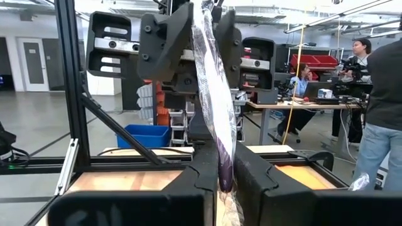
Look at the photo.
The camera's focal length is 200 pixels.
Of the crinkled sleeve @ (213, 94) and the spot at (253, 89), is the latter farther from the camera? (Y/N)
Y
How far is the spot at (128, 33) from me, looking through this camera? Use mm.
Around 194 millimeters.
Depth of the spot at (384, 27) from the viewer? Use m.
Maybe 4.345 meters.
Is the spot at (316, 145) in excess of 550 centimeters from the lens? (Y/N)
N
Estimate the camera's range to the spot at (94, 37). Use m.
Looks like 0.179 meters.
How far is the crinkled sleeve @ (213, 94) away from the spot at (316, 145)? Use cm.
332.1 centimeters
